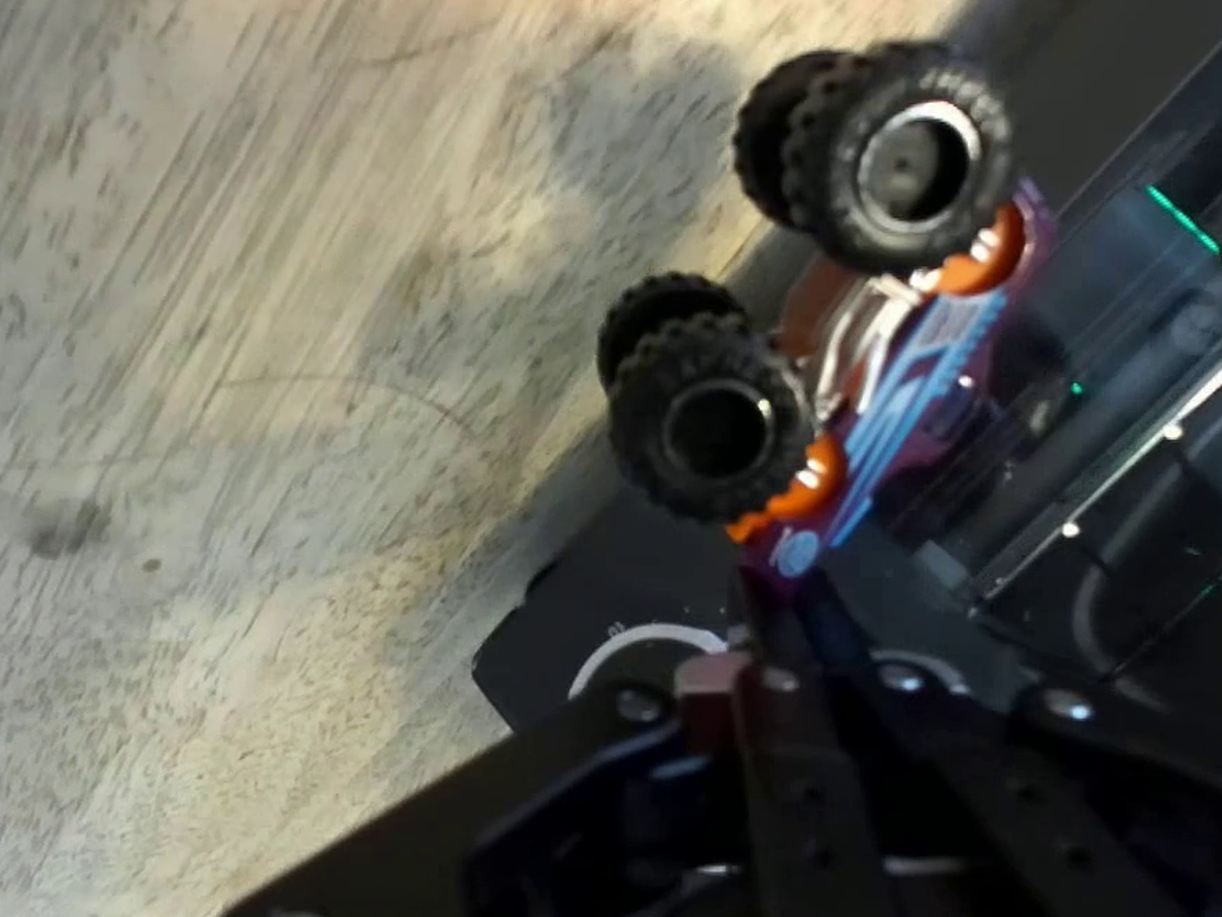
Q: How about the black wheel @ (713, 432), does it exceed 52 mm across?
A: No
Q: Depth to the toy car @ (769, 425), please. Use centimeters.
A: Around 13.3 cm
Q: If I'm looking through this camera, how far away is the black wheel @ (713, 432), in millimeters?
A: Around 135 mm
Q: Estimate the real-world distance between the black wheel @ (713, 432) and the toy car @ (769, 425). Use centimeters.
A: Around 0.7 cm
